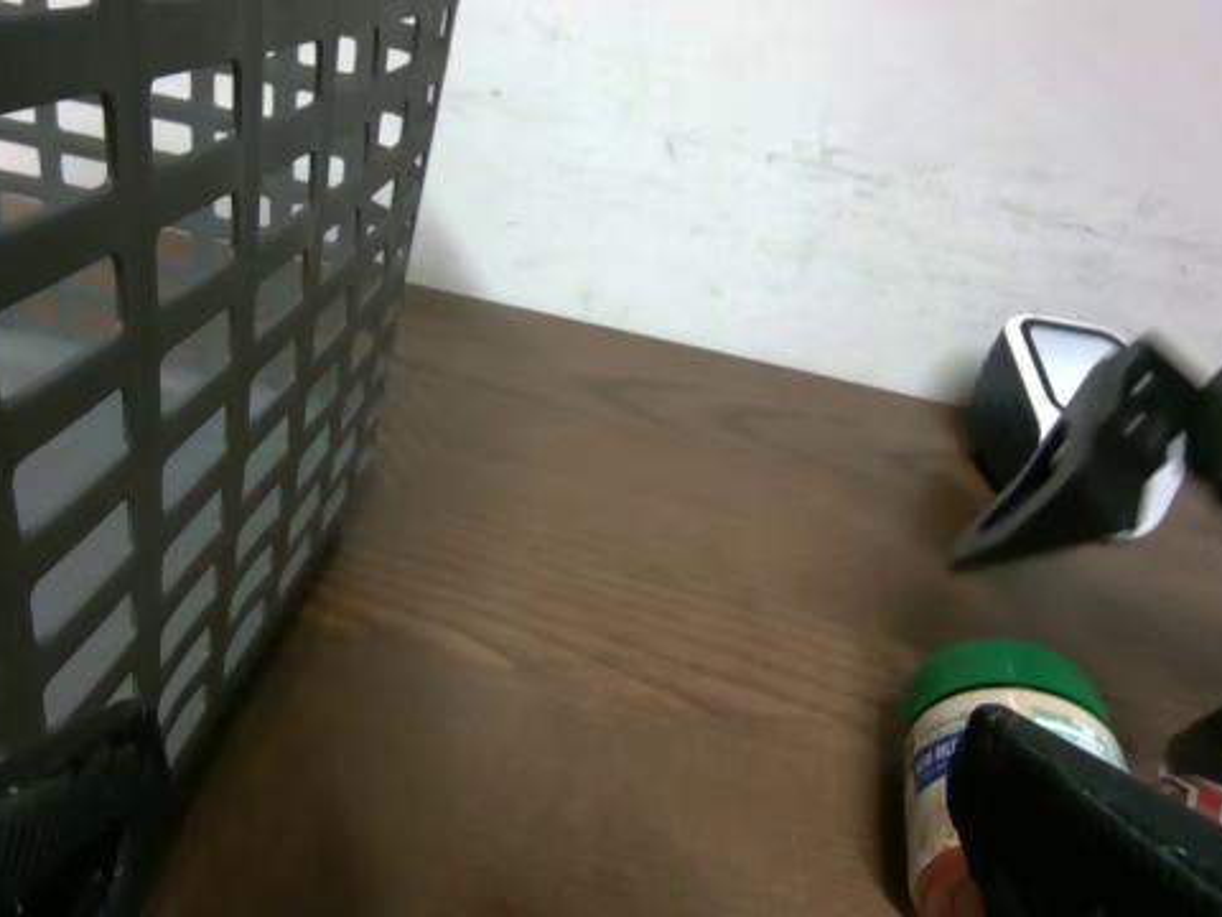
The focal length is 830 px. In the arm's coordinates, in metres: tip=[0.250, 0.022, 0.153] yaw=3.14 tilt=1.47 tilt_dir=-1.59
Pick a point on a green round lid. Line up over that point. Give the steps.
Green round lid: at (986, 663)
Where the gripper would land: below the picture
Offset right in the picture ≈ 0.169 m
Offset up in the picture ≈ 0.138 m
Picture right, in the arm's axes = (cos(yaw), sin(yaw)) = (cos(3.14), sin(3.14)) = (-1.000, 0.002)
Picture up, in the arm's axes = (-sin(yaw), cos(yaw)) = (-0.002, -1.000)
Move = offset right × picture right + offset up × picture up = 0.169 × (-1.000, 0.002) + 0.138 × (-0.002, -1.000) = (-0.169, -0.138) m
Goal = tip + move = (0.250, 0.022) + (-0.169, -0.138) = (0.081, -0.116) m
Distance to move = √((-0.169)² + (-0.138)²) = 0.218 m
Lined up before the move (within 0.02 m)? 0.218 ≥ 0.02, so no
